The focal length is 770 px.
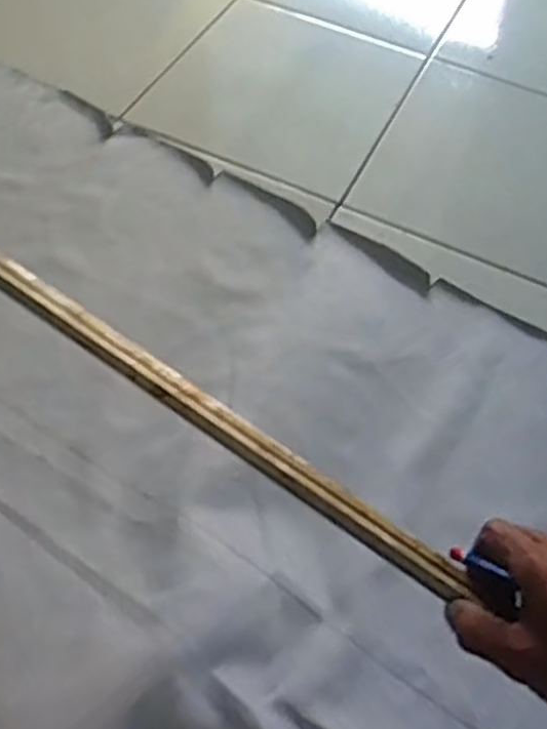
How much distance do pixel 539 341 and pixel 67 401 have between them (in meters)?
0.442

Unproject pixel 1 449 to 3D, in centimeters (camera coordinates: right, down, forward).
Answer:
(-22.6, 6.1, 71.6)

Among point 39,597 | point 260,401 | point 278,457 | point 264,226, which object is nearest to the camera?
point 278,457

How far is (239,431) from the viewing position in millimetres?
574

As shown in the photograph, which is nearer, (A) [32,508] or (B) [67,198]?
(A) [32,508]

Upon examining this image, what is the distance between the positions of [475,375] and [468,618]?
0.908 feet

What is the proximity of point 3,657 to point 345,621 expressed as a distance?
24.7cm

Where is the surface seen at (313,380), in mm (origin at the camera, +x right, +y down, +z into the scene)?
(39, 9, 740)

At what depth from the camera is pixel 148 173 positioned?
0.866 metres

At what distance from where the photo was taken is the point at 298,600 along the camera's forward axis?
654mm

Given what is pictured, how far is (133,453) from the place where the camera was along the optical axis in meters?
0.708

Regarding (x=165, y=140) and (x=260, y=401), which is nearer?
(x=260, y=401)

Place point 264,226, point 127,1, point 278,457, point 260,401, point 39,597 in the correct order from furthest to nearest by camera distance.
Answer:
point 127,1
point 264,226
point 260,401
point 39,597
point 278,457

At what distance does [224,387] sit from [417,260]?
23.4 cm

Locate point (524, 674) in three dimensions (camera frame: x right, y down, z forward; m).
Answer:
(0.149, 0.173, 0.494)

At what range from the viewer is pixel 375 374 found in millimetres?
740

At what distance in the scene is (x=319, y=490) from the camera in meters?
0.558

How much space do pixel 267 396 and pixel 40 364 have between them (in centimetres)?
20.7

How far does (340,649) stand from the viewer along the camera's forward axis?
25.27 inches

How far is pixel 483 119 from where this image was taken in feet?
3.037

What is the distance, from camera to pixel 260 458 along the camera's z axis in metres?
0.563

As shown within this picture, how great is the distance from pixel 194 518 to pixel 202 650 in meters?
0.092

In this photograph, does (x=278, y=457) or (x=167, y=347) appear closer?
(x=278, y=457)
